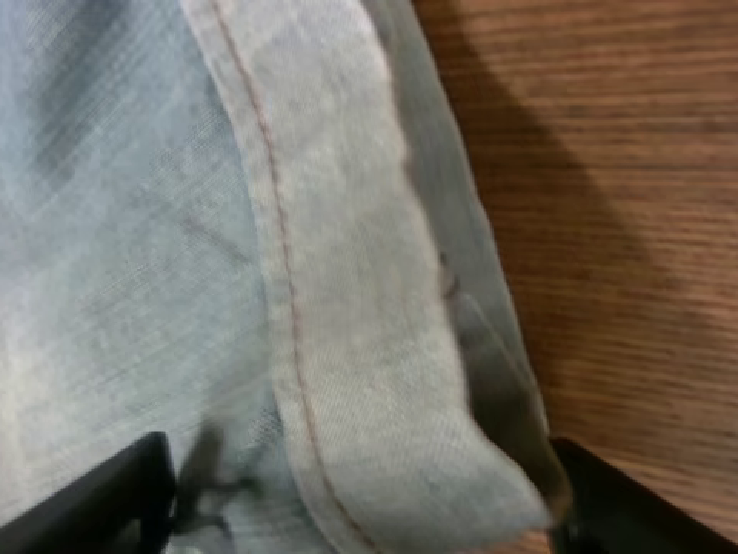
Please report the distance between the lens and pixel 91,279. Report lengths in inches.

roughly 5.3 in

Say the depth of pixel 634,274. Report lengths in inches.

roughly 3.7 in

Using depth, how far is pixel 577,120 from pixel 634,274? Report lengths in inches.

roughly 1.2 in

